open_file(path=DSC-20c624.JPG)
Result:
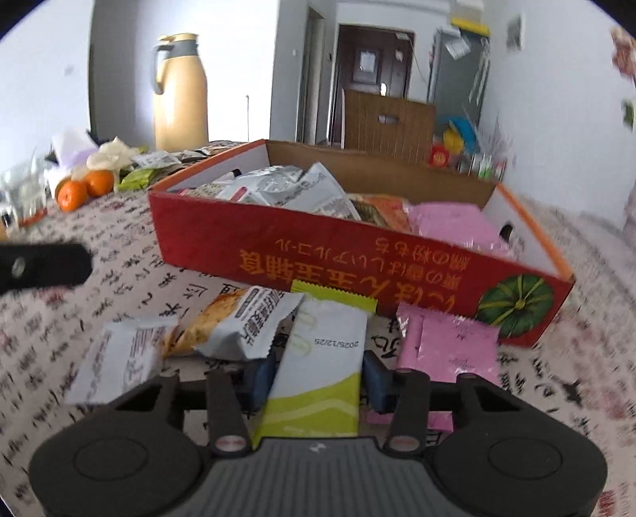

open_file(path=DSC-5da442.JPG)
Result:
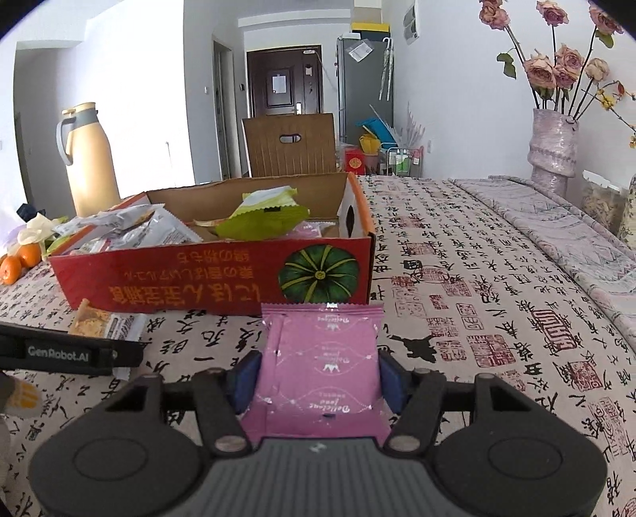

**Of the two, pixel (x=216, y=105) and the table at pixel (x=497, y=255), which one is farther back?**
Pixel (x=216, y=105)

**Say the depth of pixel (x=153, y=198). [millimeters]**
407 millimeters

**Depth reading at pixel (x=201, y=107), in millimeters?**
2533 millimeters

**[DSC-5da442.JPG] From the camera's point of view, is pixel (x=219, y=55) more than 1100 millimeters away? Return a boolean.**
True

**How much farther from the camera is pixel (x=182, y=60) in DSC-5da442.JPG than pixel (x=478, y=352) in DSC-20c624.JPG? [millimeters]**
1761 millimeters

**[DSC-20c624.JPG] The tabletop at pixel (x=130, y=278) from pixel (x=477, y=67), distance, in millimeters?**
3247 millimeters

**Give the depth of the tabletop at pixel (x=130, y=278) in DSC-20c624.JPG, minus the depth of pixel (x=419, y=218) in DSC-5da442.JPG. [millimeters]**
-213 millimeters

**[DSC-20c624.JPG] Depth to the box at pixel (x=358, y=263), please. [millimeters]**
185 millimeters

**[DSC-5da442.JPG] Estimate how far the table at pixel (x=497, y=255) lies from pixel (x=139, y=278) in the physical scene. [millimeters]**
397 millimeters

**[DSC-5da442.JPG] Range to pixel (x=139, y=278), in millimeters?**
221 millimeters

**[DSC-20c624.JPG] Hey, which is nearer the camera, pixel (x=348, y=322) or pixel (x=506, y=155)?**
Pixel (x=348, y=322)

